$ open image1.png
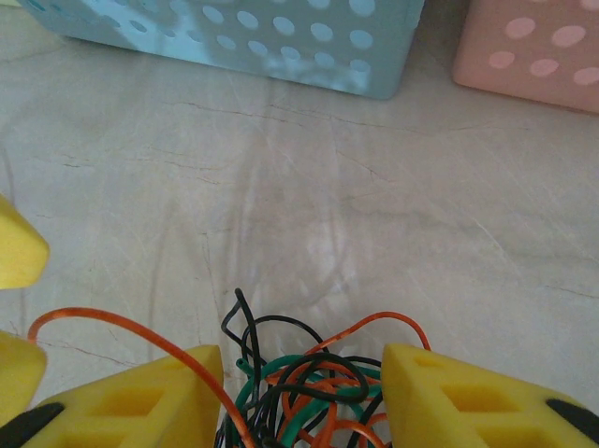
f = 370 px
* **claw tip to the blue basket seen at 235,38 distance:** 12.9 centimetres.
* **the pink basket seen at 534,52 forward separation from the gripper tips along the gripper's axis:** 7.2 centimetres.
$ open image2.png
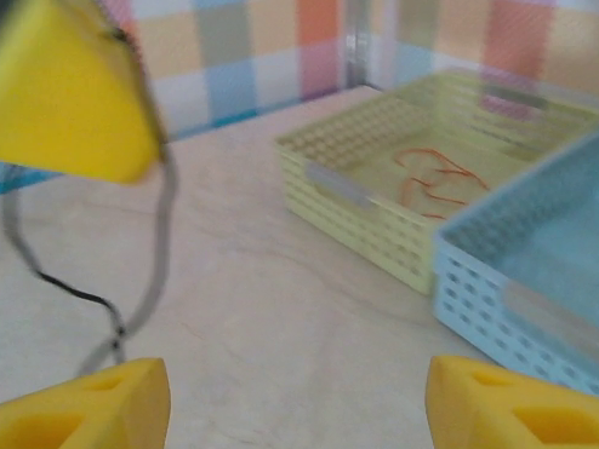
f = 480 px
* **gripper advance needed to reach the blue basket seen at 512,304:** 16.1 centimetres.
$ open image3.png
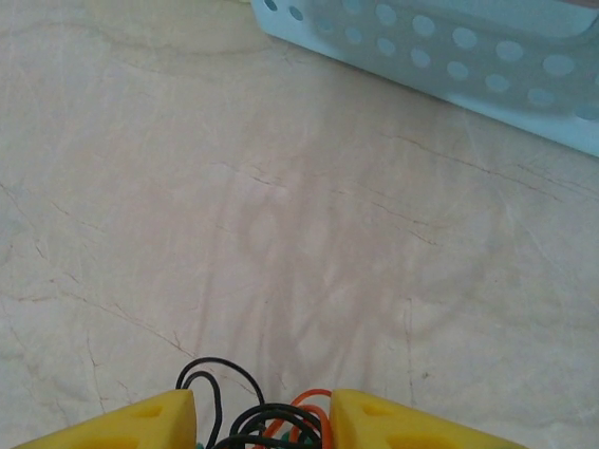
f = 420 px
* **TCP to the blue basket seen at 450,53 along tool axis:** 9.5 centimetres.
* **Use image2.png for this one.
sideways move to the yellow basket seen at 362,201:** Right: 5.6 centimetres.
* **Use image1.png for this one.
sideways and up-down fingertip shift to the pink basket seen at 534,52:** Right: 8.1 centimetres / up: 7.1 centimetres.
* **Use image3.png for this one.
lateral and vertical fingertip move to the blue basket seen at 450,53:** Right: 6.7 centimetres / up: 7.2 centimetres.
